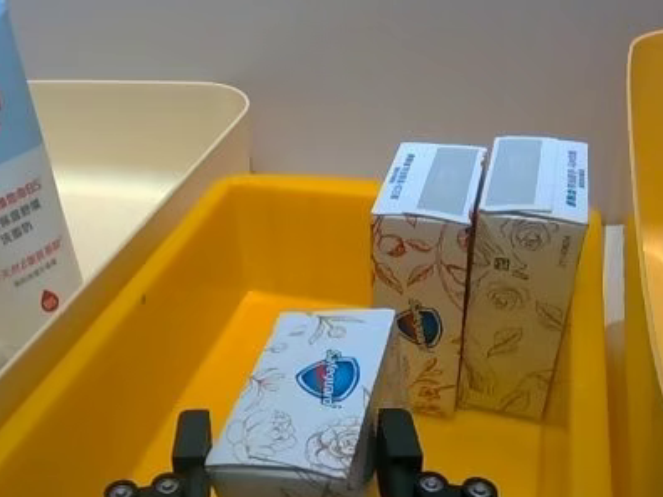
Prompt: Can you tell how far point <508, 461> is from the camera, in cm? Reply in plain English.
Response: Around 26.7 cm.

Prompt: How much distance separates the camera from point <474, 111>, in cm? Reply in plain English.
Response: The camera is 41.2 cm from point <474, 111>.

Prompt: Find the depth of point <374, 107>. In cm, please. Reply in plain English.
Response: 42.8 cm from the camera.

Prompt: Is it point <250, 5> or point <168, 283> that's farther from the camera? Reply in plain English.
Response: Point <250, 5> sits farther back.

